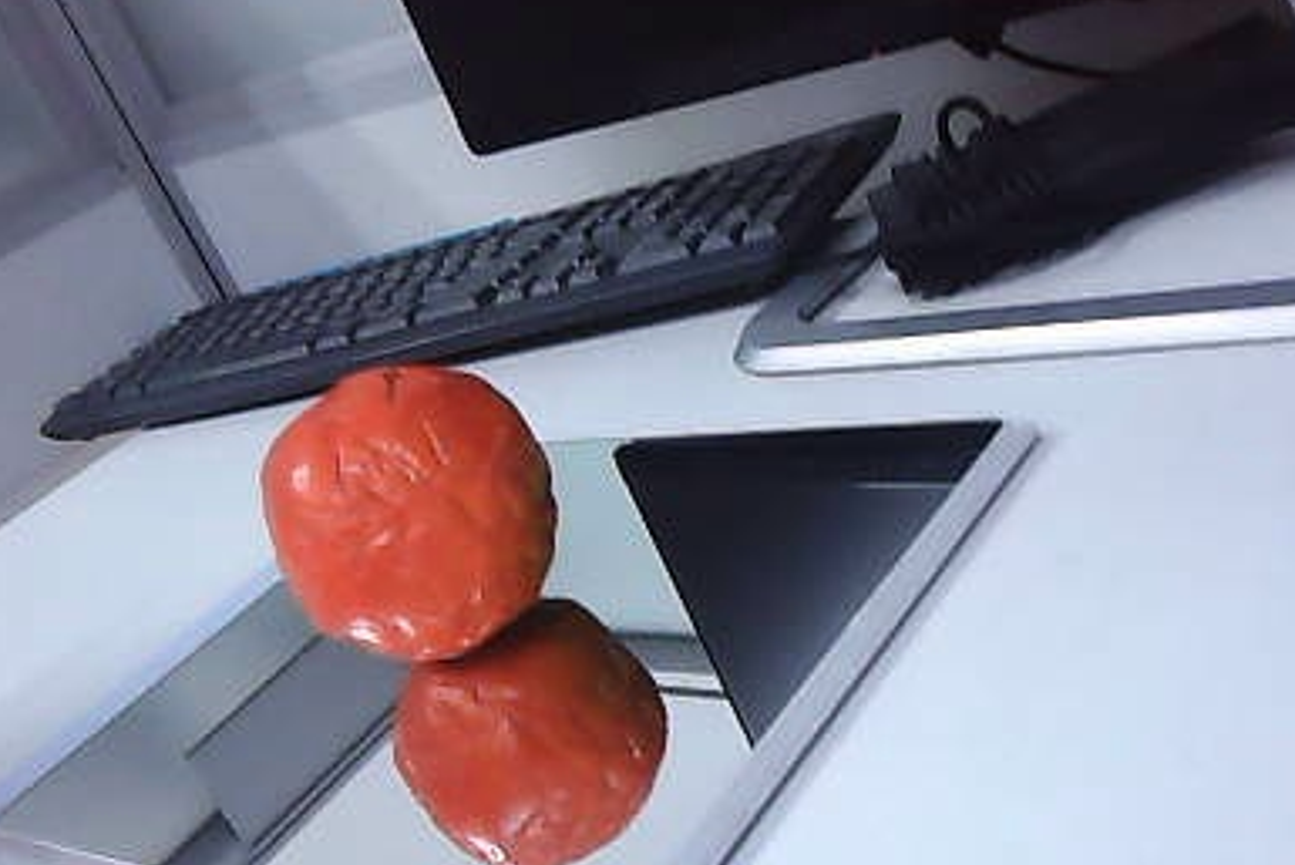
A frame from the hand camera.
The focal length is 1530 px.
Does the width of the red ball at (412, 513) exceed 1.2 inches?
Yes.
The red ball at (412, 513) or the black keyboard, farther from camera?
The black keyboard.
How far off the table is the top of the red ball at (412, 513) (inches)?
Approx. 2.9 inches.
